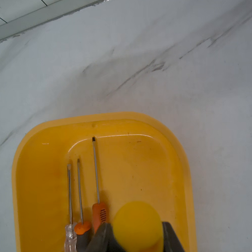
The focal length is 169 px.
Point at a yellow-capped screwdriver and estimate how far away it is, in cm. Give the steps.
Position in the image: (139, 246)
Opposite edges: (122, 247), (162, 223)
Span in pixels = sqrt((162 - 122)^2 + (247 - 223)^2) = 47 px
Physical span: about 1.9 cm
Distance = focal length * physical span / span in pixels = 169 * 1.9 / 47 = 6.8 cm
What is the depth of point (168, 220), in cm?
18.4
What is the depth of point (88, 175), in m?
0.209
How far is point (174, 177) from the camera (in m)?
0.181
